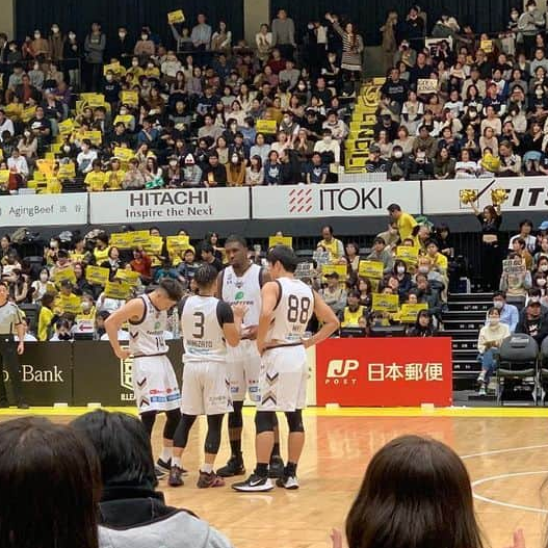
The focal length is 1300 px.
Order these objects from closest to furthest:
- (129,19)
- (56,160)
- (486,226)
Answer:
(486,226) < (56,160) < (129,19)

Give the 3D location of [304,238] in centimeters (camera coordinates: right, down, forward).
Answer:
(50, -59, 2179)

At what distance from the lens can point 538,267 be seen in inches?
718

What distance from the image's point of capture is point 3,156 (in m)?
25.1

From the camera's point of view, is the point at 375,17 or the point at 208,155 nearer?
the point at 208,155

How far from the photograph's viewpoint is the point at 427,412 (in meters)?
16.0

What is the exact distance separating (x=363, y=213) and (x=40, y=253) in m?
5.64

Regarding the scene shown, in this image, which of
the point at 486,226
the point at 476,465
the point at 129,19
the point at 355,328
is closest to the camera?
the point at 476,465

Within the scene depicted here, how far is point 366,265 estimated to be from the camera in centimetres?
1901

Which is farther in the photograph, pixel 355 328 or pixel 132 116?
pixel 132 116

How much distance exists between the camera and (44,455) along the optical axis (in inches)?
92.6

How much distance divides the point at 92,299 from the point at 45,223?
373 centimetres

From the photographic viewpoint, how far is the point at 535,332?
16959 millimetres

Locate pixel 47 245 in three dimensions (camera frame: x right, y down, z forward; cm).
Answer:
(-390, -48, 2220)

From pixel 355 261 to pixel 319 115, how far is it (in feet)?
20.9

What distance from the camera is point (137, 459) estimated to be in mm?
3358

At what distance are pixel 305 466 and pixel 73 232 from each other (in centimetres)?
1196

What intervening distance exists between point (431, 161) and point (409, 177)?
1.54 ft

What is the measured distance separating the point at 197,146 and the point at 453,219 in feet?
18.1

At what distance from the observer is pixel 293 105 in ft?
83.1

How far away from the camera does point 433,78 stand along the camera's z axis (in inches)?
982

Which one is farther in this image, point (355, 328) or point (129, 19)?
point (129, 19)

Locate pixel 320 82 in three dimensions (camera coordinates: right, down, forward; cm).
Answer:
(93, -382, 2611)
